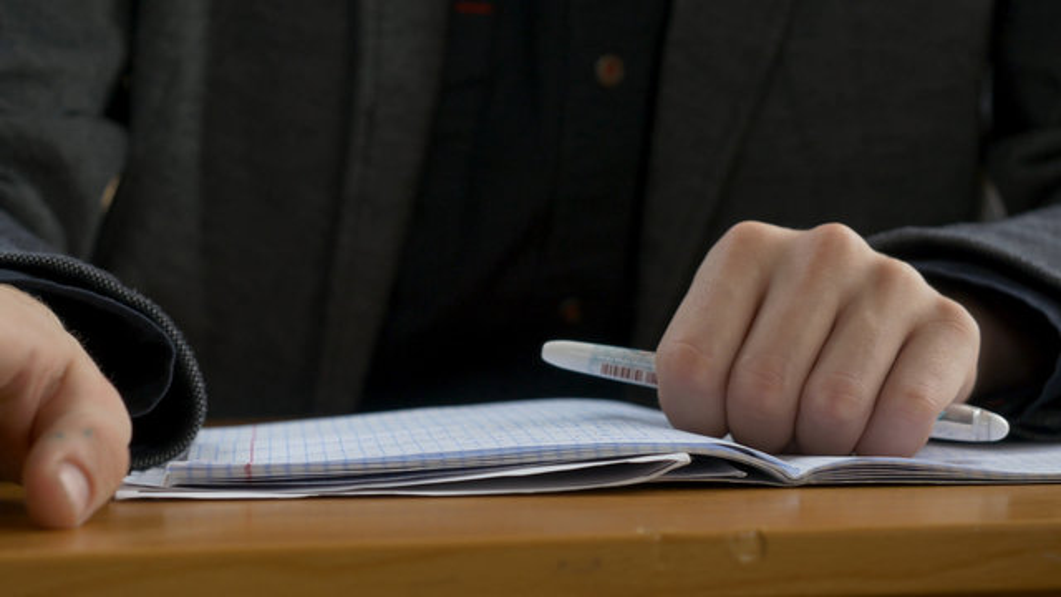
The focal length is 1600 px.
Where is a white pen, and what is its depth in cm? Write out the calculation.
Location: (645, 377)
Edges: (542, 350), (1007, 430)
Size in pixels = √((1007 - 542)² + (430 - 350)²) = 472 px
True size ≈ 13.2 cm
Distance = focal length × true size / size in pixels = 1600 × 13.2 / 472 = 44.7 cm
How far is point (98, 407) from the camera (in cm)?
35.4
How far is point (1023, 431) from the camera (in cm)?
46.8
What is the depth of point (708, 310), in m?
0.42
